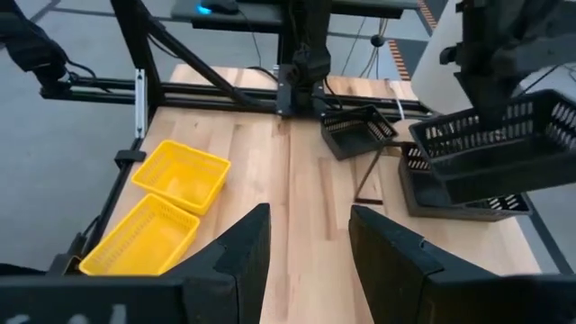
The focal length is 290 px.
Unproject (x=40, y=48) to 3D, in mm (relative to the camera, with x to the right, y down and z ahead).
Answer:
(-525, -247, 618)

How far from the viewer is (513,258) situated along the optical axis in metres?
0.51

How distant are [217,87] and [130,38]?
198 mm

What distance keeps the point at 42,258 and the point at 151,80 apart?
3.708 feet

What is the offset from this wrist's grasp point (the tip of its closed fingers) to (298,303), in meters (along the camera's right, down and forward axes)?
(0.009, 0.206, 0.359)

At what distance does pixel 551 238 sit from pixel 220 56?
2237 mm

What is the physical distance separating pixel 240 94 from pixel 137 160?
0.916 feet

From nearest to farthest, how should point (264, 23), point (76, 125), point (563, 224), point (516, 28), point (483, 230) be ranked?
point (516, 28) < point (483, 230) < point (264, 23) < point (563, 224) < point (76, 125)

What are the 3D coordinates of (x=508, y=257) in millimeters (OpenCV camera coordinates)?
(397, 167, 515)

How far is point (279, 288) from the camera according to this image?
0.48 m

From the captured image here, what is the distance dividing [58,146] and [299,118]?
1.60 meters

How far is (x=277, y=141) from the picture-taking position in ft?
2.25

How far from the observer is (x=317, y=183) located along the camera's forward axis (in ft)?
2.04

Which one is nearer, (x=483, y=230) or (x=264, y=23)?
(x=483, y=230)

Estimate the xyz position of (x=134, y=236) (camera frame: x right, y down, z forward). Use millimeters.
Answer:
(-262, 125, 502)

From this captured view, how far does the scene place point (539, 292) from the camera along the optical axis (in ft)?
0.12

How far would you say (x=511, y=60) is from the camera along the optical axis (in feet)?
0.87

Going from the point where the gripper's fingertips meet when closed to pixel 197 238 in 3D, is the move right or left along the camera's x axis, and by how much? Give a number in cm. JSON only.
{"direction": "left", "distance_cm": 16.9}

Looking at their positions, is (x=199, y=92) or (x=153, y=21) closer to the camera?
(x=153, y=21)

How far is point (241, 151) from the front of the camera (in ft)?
2.16

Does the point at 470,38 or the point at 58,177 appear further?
the point at 58,177

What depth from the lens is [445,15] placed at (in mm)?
475

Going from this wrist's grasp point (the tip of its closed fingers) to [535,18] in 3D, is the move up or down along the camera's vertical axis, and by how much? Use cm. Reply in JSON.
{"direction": "up", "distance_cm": 15.1}

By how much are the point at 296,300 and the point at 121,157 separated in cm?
45.5

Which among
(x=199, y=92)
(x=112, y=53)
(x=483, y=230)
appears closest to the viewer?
(x=483, y=230)

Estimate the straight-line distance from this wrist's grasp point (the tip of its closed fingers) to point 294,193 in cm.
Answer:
49.3

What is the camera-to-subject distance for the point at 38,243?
130.1 cm
